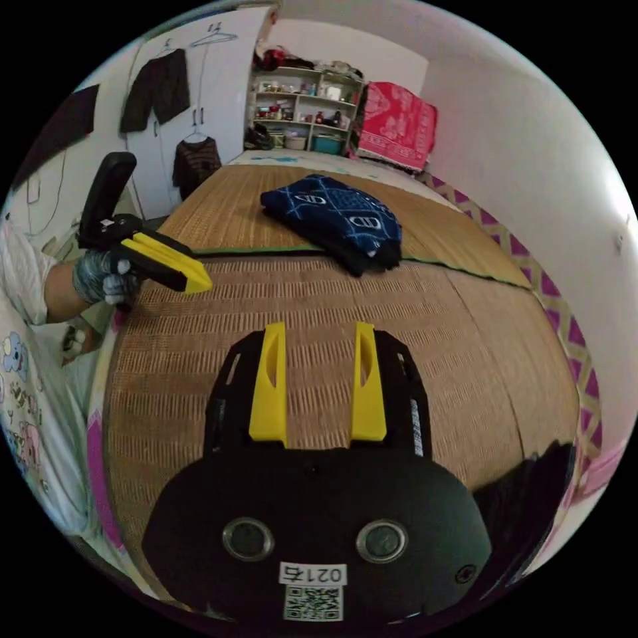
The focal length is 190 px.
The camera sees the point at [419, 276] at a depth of 0.446 metres.
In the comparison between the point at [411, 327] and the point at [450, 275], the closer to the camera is the point at [411, 327].
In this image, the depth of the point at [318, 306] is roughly 0.328 metres.
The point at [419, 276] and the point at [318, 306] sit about 0.302 metres from each other.
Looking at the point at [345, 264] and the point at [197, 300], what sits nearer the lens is the point at [197, 300].
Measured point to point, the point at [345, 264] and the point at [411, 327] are 0.190 metres apart.
